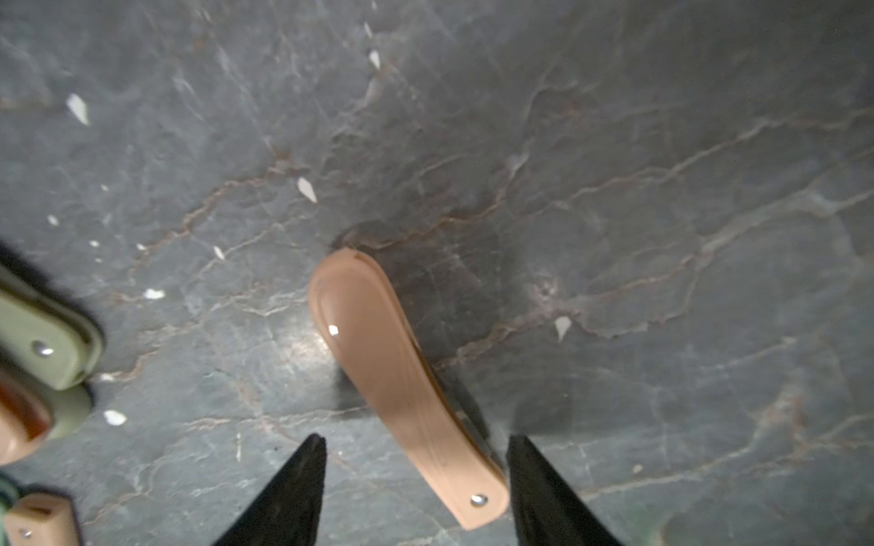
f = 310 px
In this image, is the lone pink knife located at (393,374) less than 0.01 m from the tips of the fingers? no
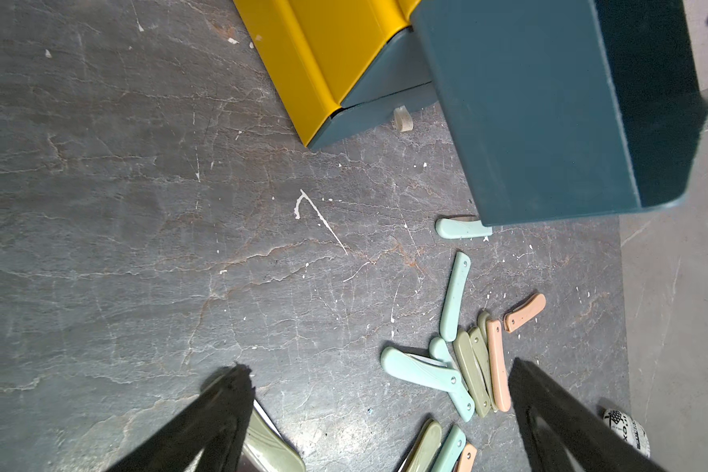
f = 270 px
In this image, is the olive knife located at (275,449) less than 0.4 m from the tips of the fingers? yes
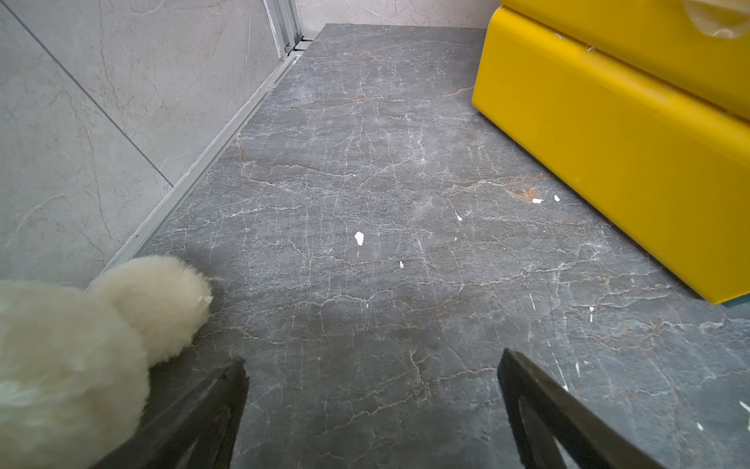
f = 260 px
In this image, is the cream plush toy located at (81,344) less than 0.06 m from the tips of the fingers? no
